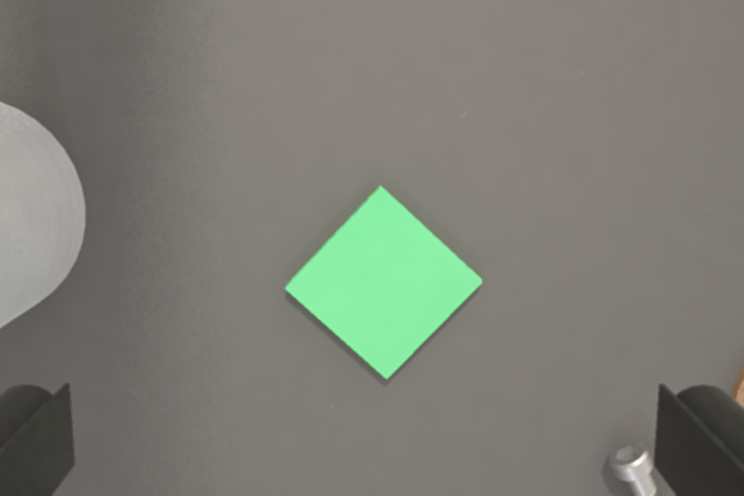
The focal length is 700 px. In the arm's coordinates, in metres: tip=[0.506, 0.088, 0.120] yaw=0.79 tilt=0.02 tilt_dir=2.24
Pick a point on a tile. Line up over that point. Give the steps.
Tile: pixel (384, 282)
Spot straight below the gripper: (362, 242)
Offset right in the picture ≈ 0.008 m
Offset up in the picture ≈ -0.015 m
Picture right, in the arm's axes = (cos(yaw), sin(yaw)) = (cos(0.79), sin(0.79)) = (0.704, 0.710)
Picture up, in the arm's axes = (-sin(yaw), cos(yaw)) = (-0.710, 0.704)
Move = offset right × picture right + offset up × picture up = 0.008 × (0.704, 0.710) + (-0.015) × (-0.710, 0.704) = (0.016, -0.005) m
Target = tip + move = (0.506, 0.088) + (0.016, -0.005) = (0.522, 0.083) m
Length of the move = √(0.016² + (-0.005)²) = 0.017 m
Lined up to begin with (within 0.02 m)? 0.017 < 0.02, so yes
